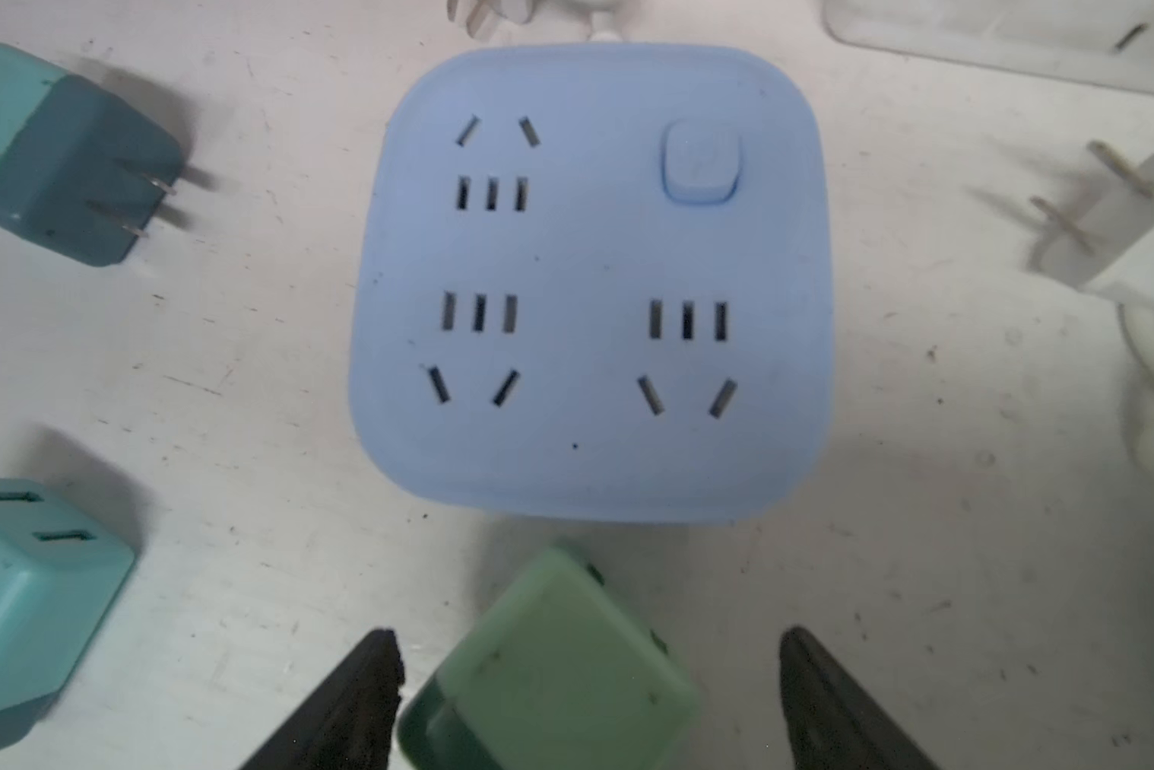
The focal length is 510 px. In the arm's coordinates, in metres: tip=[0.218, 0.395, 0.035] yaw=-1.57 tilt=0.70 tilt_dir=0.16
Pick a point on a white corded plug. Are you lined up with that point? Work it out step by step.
White corded plug: pixel (1151, 227)
Spot straight below the gripper: (584, 650)
Offset right in the image ≈ 0.115 m
Offset up in the image ≈ 0.075 m
Image right, in the arm's axes = (cos(yaw), sin(yaw)) = (cos(-1.57), sin(-1.57)) = (0.001, -1.000)
Image up, in the arm's axes = (-sin(yaw), cos(yaw)) = (1.000, 0.001)
Move = offset right × image right + offset up × image up = 0.115 × (0.001, -1.000) + 0.075 × (1.000, 0.001) = (0.075, -0.115) m
Goal = tip + move = (0.218, 0.395) + (0.075, -0.115) = (0.293, 0.280) m
Length of the move = √(0.075² + (-0.115)²) = 0.137 m
Lined up (within 0.02 m)? 0.137 ≥ 0.02, so no
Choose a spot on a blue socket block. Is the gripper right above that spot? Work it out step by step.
Blue socket block: pixel (36, 148)
Spot straight below the gripper: (584, 650)
Offset right in the image ≈ -0.136 m
Offset up in the image ≈ 0.105 m
Image right, in the arm's axes = (cos(yaw), sin(yaw)) = (cos(-1.57), sin(-1.57)) = (0.001, -1.000)
Image up, in the arm's axes = (-sin(yaw), cos(yaw)) = (1.000, 0.001)
Move = offset right × image right + offset up × image up = -0.136 × (0.001, -1.000) + 0.105 × (1.000, 0.001) = (0.105, 0.136) m
Goal = tip + move = (0.218, 0.395) + (0.105, 0.136) = (0.323, 0.531) m
Length of the move = √(0.105² + 0.136²) = 0.172 m
Lined up (within 0.02 m)? 0.172 ≥ 0.02, so no
